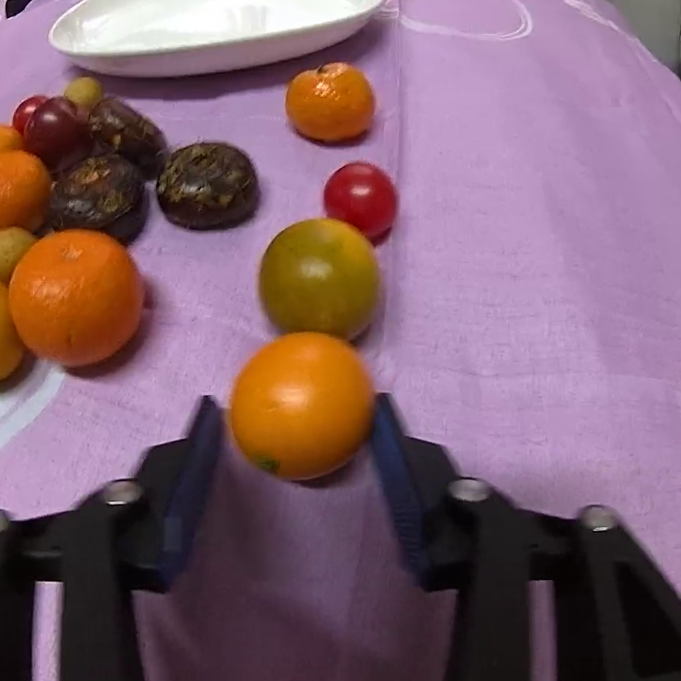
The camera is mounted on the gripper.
Looking at this image, is the small red tomato near (359, 194) placed to the right or the left of the white plate near (206, 17)?
=> right
With the gripper camera fixed, should the red cherry tomato near (20, 112) be shifted right or left to centre it horizontally?
=> right
Suppose the white plate near (206, 17) doesn't move. Would the small orange near (303, 395) have to travel farther from the camera or closer to the camera to reach it?
=> farther
which direction in depth does the red cherry tomato near (20, 112) travel to get to the white plate near (206, 17): farther from the camera or closer to it?
=> farther
Going by the image alone, is the small orange near (303, 395) on the right or the left of the red cherry tomato near (20, 112)?
=> right
Would you say the small red tomato near (359, 194) is farther from the viewer than the white plate near (206, 17), or closer to the viewer?
=> closer
